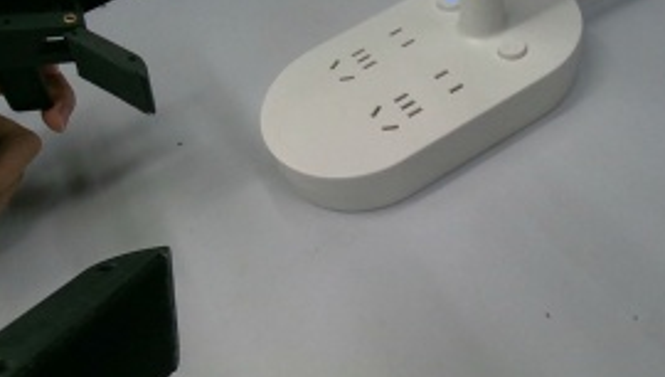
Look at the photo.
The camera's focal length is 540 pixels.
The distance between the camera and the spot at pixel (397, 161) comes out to twenty-five centimetres.
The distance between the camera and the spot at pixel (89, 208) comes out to thirty-two centimetres.
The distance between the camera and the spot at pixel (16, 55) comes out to twenty-four centimetres.
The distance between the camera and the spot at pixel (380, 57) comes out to twenty-nine centimetres.
